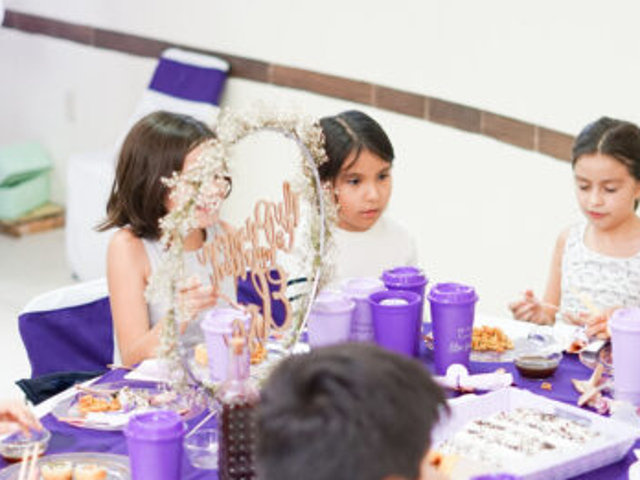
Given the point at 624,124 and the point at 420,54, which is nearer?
the point at 624,124

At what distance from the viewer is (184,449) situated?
2417 mm

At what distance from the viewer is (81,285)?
3273 millimetres

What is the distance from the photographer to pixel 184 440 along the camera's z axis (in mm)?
2434

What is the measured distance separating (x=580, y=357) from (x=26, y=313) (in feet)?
3.99

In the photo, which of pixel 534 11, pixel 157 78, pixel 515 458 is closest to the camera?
pixel 515 458

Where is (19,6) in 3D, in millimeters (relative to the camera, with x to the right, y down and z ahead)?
(-1579, -1226, 7649)

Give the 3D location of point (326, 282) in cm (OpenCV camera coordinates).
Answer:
(1, 8, 279)

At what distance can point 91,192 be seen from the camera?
6.15m

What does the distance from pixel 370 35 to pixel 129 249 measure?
8.62 ft

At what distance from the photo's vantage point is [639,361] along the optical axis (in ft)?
8.45

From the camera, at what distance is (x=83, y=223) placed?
6.20 m

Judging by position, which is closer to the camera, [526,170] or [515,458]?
[515,458]

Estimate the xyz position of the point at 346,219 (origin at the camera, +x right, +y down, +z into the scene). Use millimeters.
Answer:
(67, -50, 3582)

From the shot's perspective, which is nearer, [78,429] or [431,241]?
[78,429]

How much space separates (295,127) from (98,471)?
0.76 metres

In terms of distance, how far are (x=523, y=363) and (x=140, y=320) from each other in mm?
861

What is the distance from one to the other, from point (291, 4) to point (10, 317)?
1.73 m

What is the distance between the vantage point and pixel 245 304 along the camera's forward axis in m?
2.83

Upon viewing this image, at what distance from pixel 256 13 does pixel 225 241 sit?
3.61m

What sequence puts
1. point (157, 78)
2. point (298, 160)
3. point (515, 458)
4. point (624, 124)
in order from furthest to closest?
point (157, 78) → point (624, 124) → point (298, 160) → point (515, 458)

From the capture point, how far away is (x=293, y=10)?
19.4 ft

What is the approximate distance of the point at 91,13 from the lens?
7.14 m
